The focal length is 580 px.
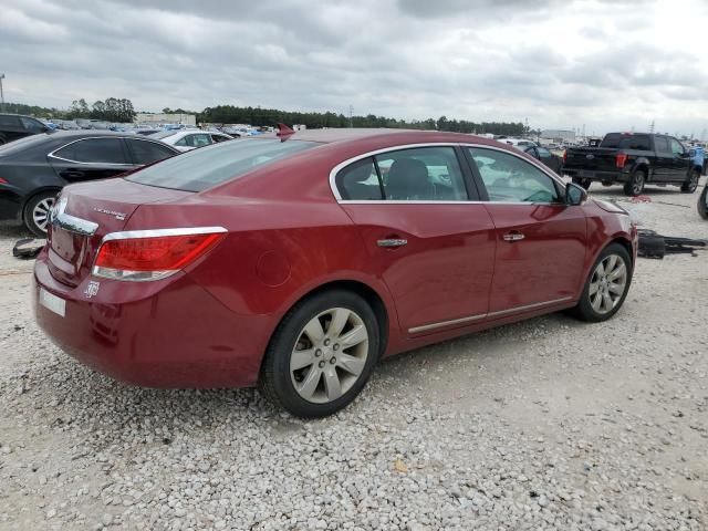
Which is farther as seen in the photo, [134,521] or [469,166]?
[469,166]

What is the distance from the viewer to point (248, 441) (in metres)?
3.02

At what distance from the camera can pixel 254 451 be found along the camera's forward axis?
2.94 metres

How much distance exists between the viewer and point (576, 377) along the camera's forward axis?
3.97 m

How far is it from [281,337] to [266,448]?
22.6 inches

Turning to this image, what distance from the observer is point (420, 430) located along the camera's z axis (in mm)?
3195

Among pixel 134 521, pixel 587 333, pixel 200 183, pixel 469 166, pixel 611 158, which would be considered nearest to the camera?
pixel 134 521

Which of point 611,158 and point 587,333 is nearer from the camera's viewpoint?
point 587,333

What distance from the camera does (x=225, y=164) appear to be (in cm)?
341

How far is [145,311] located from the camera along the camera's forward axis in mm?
2574

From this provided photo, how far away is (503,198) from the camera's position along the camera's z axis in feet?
13.3

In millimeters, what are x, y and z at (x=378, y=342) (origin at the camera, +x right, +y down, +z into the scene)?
(145, 448, 3387)

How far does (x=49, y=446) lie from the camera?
2898mm

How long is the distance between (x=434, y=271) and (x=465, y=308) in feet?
1.45

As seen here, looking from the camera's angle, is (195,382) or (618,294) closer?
(195,382)

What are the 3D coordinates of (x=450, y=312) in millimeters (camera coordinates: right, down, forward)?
(624, 303, 3744)

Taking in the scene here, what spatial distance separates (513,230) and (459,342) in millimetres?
1010

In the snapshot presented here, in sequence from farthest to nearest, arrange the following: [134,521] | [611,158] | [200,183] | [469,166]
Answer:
1. [611,158]
2. [469,166]
3. [200,183]
4. [134,521]

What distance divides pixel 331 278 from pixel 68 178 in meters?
6.18

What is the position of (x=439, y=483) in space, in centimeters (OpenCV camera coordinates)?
(41, 103, 275)

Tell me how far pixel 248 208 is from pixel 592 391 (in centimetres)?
252

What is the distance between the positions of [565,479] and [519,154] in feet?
7.97

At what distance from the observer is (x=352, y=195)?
325 centimetres
